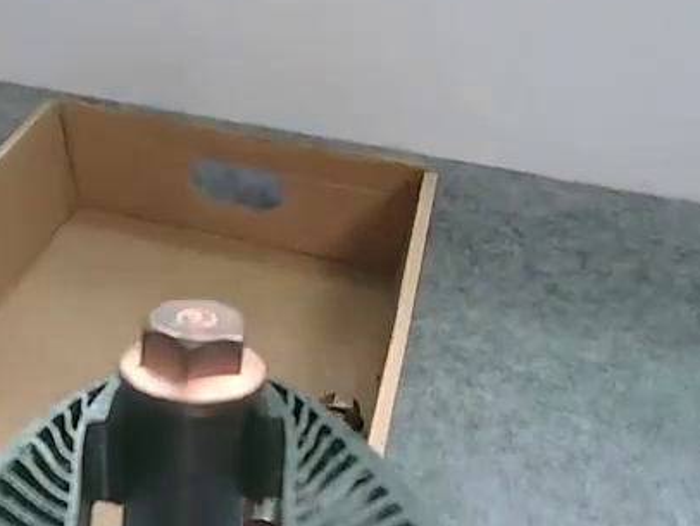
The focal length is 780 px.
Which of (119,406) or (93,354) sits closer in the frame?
(119,406)

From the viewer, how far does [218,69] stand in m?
0.435

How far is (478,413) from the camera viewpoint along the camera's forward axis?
0.326 m

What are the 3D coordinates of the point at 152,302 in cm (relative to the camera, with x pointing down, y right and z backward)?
(1.8, -9.0, -35.1)

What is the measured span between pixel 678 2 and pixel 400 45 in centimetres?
12.7

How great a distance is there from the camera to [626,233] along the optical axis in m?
0.415

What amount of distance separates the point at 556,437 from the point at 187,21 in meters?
0.279

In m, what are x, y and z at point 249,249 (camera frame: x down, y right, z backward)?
(-0.007, -0.049, -0.382)

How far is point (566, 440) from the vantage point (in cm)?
32.1

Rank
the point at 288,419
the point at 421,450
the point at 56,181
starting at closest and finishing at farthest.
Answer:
the point at 288,419 → the point at 421,450 → the point at 56,181

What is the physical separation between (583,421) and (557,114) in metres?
0.168

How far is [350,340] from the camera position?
347mm

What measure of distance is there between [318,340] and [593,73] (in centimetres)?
19.3

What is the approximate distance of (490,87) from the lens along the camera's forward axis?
0.416m

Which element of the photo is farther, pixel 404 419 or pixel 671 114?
pixel 671 114

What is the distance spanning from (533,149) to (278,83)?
14.3cm

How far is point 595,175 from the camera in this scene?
438mm

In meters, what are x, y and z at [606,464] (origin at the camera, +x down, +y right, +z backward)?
(0.076, 0.096, -0.314)

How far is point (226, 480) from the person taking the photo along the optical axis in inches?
4.47

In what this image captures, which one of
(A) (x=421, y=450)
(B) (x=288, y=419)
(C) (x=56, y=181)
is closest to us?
(B) (x=288, y=419)

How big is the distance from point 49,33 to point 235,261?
0.629 feet

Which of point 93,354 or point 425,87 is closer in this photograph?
point 93,354

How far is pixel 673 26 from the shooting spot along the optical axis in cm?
37.9
